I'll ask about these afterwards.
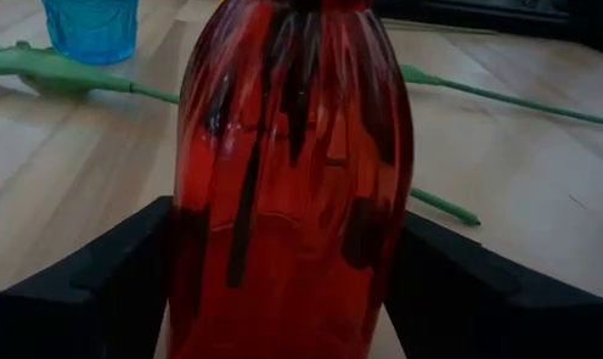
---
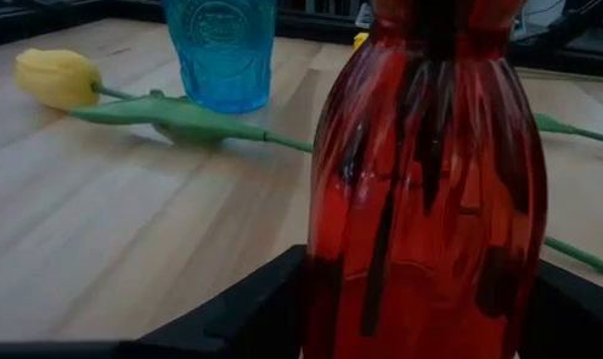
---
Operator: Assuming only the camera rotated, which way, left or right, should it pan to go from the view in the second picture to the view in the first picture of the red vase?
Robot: right
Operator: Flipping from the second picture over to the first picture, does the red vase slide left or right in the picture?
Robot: left
